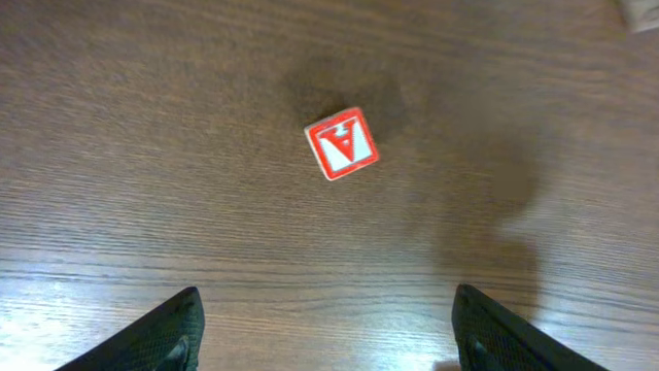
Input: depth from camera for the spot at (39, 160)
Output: 0.186 m
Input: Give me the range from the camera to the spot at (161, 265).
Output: 0.206 m
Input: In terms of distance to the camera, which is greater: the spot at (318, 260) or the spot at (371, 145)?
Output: The spot at (318, 260)
